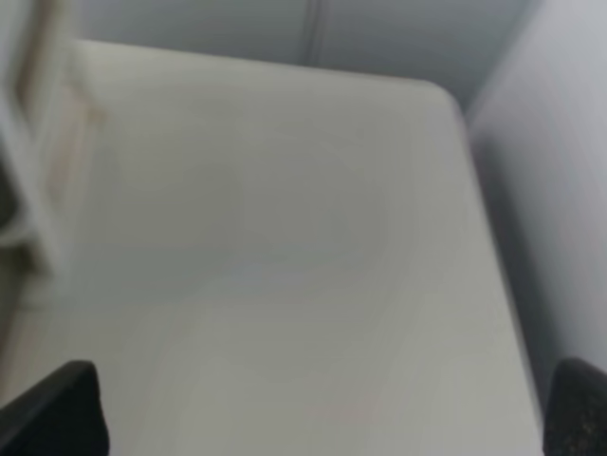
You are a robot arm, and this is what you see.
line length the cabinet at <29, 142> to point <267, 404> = 252 mm
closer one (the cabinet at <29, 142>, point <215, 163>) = the cabinet at <29, 142>
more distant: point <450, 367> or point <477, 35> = point <477, 35>
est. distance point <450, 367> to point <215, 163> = 278 mm
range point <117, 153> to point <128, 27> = 203 mm
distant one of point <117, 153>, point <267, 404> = point <117, 153>
